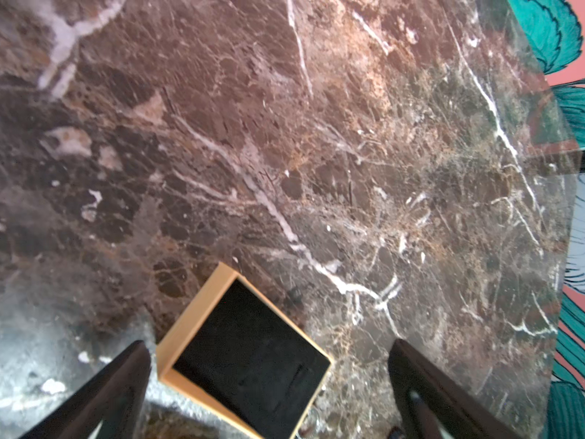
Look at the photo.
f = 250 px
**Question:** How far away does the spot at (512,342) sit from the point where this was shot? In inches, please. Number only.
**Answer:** 13.2

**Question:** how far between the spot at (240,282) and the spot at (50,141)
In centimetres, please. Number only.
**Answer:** 9.7

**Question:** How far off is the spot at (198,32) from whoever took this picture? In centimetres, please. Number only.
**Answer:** 12.1

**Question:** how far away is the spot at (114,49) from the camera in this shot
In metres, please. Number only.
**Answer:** 0.101

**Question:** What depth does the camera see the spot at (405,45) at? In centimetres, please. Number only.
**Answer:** 21.5

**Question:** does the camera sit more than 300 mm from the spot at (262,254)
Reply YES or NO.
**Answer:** NO

